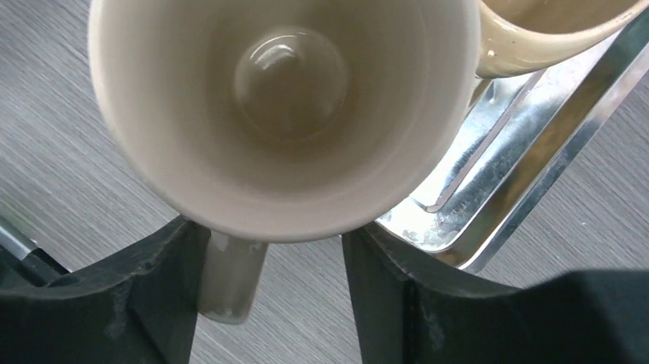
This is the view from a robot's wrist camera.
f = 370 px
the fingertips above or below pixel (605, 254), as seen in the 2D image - above
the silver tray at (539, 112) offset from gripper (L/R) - right by 15.7 centimeters
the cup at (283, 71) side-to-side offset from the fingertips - right by 0.3 centimeters
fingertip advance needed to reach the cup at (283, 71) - 5.4 centimeters
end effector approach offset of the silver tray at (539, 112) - 8.6 centimeters
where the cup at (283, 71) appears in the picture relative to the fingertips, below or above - above
